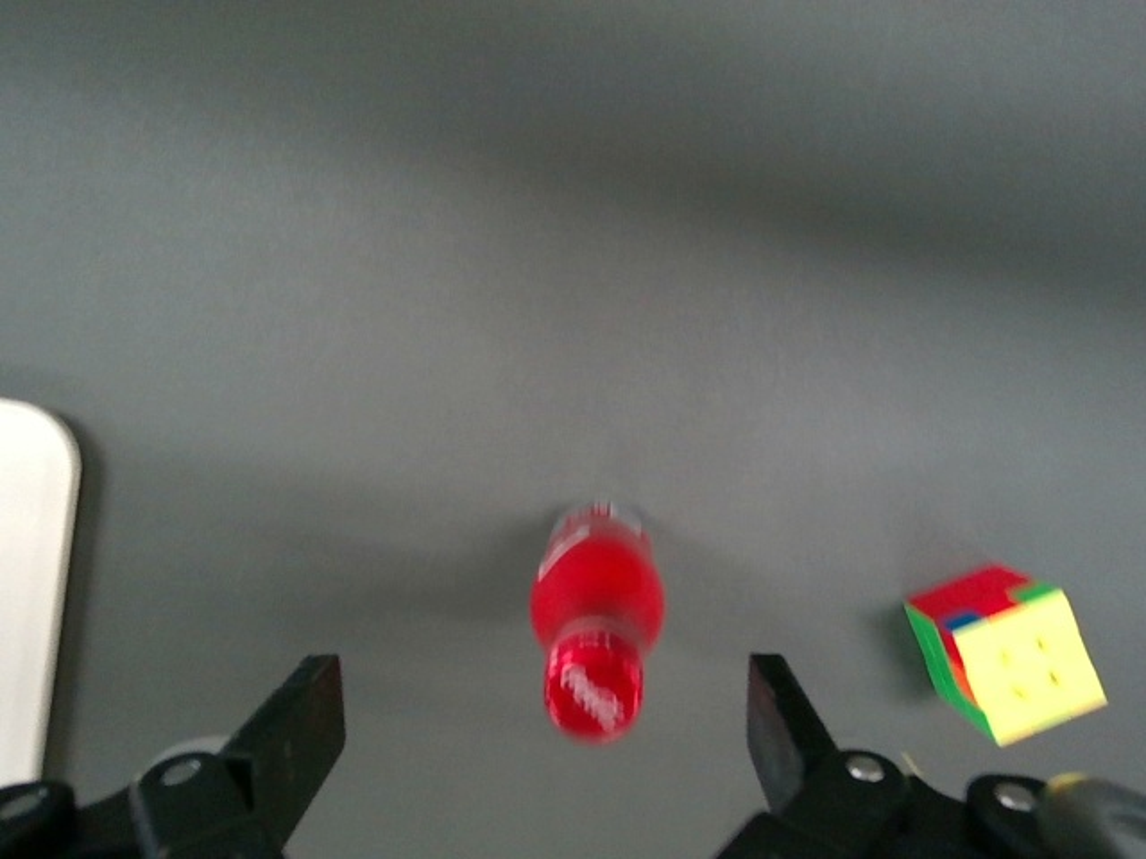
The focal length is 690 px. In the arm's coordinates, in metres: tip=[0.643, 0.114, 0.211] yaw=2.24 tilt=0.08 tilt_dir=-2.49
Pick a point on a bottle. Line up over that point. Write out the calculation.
Bottle: pixel (600, 630)
Going straight down, the gripper lands at: (558, 547)
Error right in the image ≈ 0.016 m
Error up in the image ≈ -0.012 m
Image right, in the arm's axes = (cos(yaw), sin(yaw)) = (cos(2.24), sin(2.24)) = (-0.620, 0.784)
Image up, in the arm's axes = (-sin(yaw), cos(yaw)) = (-0.784, -0.620)
Move = error right × image right + error up × image up = 0.016 × (-0.620, 0.784) + (-0.012) × (-0.784, -0.620) = (-0.001, 0.020) m
Target = tip + move = (0.643, 0.114) + (-0.001, 0.020) = (0.642, 0.134) m
Length of the move = √((-0.001)² + 0.020²) = 0.02002 m
Lined up already (within 0.02 m)? 0.02002 ≥ 0.02, so no
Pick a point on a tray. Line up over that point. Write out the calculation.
Tray: pixel (31, 600)
Going straight down, the gripper lands at: (558, 547)
Error right in the image ≈ -0.294 m
Error up in the image ≈ -0.046 m
Image right, in the arm's axes = (cos(yaw), sin(yaw)) = (cos(2.24), sin(2.24)) = (-0.620, 0.784)
Image up, in the arm's axes = (-sin(yaw), cos(yaw)) = (-0.784, -0.620)
Move = error right × image right + error up × image up = -0.294 × (-0.620, 0.784) + (-0.046) × (-0.784, -0.620) = (0.218, -0.202) m
Target = tip + move = (0.643, 0.114) + (0.218, -0.202) = (0.861, -0.088) m
Length of the move = √(0.218² + (-0.202)²) = 0.297 m
Lined up already (within 0.02 m)? 0.297 ≥ 0.02, so no
